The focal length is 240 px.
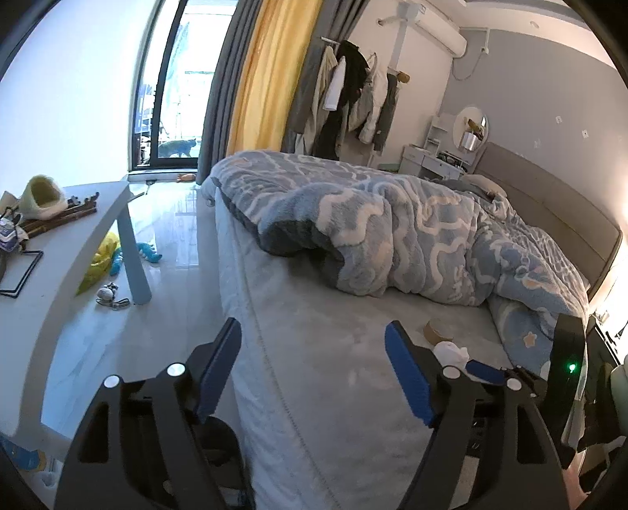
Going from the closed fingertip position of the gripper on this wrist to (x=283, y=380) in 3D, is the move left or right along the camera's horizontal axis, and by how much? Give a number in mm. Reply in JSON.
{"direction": "left", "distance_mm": 32}

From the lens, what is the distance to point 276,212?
0.346m

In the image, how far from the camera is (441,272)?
40.5cm

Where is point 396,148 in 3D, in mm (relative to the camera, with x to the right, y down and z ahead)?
(903, -1198, 2274)

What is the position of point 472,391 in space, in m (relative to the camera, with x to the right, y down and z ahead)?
(0.055, 0.045, 0.060)

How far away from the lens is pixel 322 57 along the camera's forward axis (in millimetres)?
1241

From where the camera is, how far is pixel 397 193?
0.389m

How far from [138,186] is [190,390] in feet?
6.921

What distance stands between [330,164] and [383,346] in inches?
35.50

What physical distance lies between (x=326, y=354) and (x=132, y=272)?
771 millimetres

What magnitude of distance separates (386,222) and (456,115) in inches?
102.16

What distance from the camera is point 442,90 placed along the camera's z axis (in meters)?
1.934

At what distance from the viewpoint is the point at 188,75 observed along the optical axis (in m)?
1.418

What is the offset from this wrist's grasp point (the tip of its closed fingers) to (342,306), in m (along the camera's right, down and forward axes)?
(0.048, 0.037, 0.234)

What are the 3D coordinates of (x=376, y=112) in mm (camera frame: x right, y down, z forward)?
(540, -1223, 1676)

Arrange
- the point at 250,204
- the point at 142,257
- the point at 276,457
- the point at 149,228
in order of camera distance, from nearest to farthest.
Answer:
the point at 276,457 → the point at 250,204 → the point at 142,257 → the point at 149,228

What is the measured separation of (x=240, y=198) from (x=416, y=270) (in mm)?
385

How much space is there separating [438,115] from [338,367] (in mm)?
2923

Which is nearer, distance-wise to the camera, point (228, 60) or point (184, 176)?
point (228, 60)

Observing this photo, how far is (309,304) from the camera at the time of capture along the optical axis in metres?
0.347

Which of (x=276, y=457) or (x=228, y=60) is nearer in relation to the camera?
(x=276, y=457)

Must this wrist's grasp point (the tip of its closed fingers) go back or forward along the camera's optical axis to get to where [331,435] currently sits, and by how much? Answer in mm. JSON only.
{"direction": "forward", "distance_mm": 68}

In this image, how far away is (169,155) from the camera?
1826 mm

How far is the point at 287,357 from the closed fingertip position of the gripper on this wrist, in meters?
0.172

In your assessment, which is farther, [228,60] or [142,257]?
[228,60]

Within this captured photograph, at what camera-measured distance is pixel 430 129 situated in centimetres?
216.7

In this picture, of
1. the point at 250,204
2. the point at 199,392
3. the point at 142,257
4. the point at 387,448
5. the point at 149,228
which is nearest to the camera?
the point at 199,392
